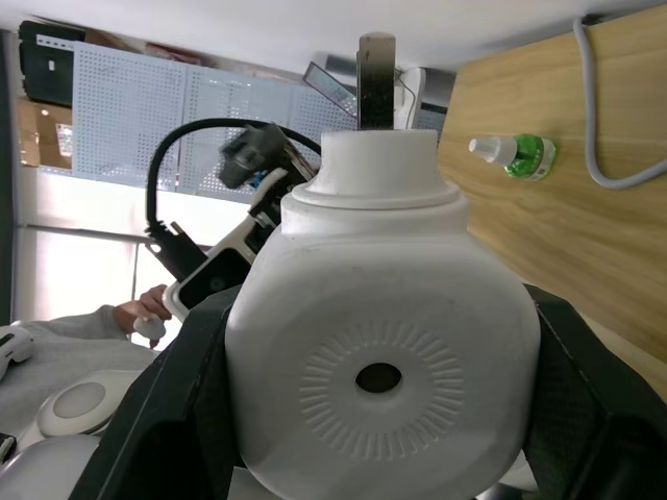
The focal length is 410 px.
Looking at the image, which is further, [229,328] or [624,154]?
[624,154]

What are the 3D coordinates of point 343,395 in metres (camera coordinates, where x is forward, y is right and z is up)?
(0.073, 0.001, -0.026)

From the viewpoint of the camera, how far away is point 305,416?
0.073 m

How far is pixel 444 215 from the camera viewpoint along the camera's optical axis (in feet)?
0.230

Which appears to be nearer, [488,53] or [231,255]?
[231,255]

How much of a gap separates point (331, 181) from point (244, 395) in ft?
0.134

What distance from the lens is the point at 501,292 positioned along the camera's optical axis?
0.067 m

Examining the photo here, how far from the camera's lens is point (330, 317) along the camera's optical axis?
0.217ft

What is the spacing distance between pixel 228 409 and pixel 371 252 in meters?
0.039

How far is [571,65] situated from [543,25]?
89 millimetres

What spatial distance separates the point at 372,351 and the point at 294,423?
0.020 meters

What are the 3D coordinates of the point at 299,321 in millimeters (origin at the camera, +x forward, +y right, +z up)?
(66, -6, -12)

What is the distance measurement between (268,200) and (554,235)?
31.7cm

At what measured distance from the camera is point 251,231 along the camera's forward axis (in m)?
0.221

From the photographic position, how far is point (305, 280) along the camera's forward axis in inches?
2.56

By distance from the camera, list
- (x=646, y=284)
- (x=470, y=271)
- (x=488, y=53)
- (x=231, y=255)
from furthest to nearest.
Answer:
(x=488, y=53) → (x=646, y=284) → (x=231, y=255) → (x=470, y=271)

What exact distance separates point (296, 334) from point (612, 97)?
0.419 meters

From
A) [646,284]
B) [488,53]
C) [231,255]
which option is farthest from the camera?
[488,53]

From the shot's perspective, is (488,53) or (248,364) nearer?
(248,364)

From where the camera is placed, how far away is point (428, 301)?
0.215 feet

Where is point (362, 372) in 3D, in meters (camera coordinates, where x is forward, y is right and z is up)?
(0.073, 0.005, -0.023)

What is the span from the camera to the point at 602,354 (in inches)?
2.49

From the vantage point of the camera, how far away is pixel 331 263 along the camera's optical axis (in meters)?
0.065
